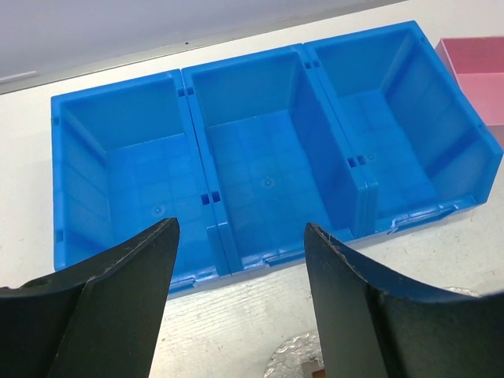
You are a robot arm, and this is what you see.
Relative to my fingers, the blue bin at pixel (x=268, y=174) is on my right.
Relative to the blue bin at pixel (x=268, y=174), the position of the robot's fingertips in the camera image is lower.
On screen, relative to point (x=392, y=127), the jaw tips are lower.
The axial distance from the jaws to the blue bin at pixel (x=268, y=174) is 21.1 cm.
